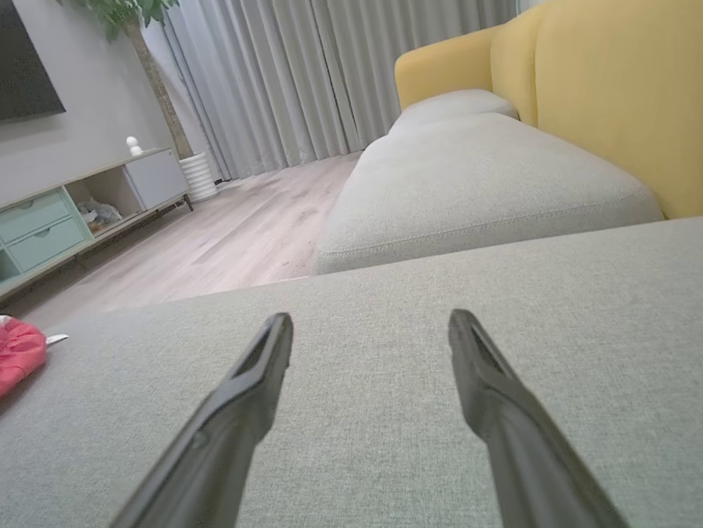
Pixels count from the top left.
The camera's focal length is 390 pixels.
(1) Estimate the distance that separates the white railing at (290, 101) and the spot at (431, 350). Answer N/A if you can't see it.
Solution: N/A
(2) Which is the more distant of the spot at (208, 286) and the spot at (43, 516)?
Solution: The spot at (208, 286) is the farther one.
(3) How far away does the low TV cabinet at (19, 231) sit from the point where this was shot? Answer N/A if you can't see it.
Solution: Looks like 1.89 metres.
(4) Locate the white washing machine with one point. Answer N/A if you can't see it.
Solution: N/A
